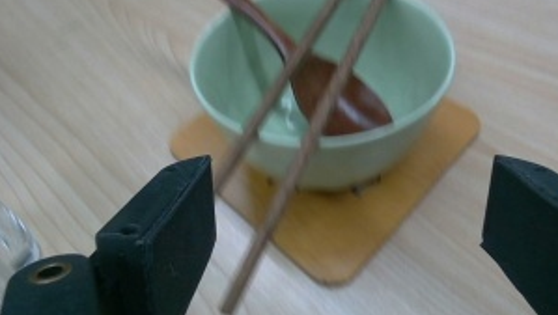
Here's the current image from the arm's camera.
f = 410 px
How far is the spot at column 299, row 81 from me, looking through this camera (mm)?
It's about 211 millimetres away.
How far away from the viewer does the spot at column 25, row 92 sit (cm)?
The depth is 30.7 centimetres.
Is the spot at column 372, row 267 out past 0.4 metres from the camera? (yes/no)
No
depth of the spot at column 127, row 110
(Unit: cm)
Depth: 28.0 centimetres.
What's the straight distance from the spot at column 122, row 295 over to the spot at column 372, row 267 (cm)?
approx 14.2 centimetres
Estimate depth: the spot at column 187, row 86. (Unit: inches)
The spot at column 187, row 86 sits about 11.3 inches away.
